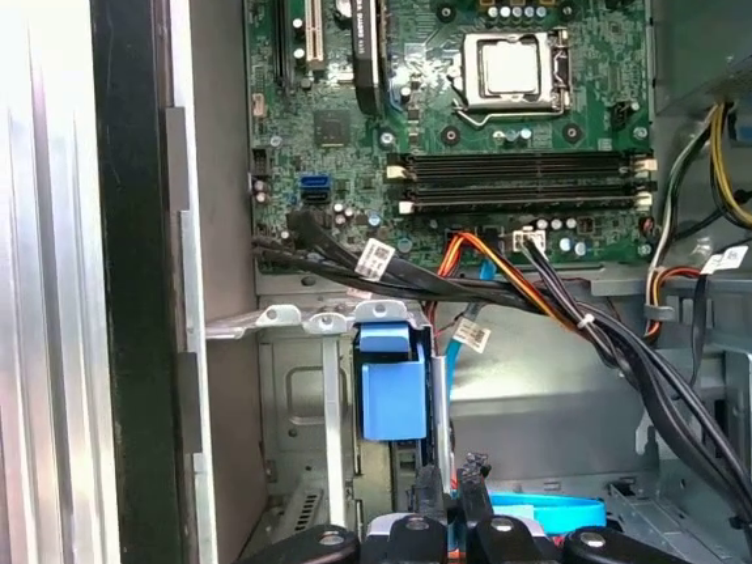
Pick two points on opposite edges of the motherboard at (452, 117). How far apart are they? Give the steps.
Real size ≈ 24.4 cm
Edge pixels: (251, 117), (649, 117)
Size in pixels = 649 - 251 = 398 px
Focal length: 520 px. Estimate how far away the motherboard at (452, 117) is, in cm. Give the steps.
Depth = focal length · real size / size in pixels = 520 · 24.4 / 398 = 31.9 cm
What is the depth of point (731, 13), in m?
0.254
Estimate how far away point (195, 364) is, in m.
0.162
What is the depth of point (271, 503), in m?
0.314
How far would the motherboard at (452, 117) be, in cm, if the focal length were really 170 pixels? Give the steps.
Depth = focal length · real size / size in pixels = 170 · 24.4 / 398 = 10.4 cm
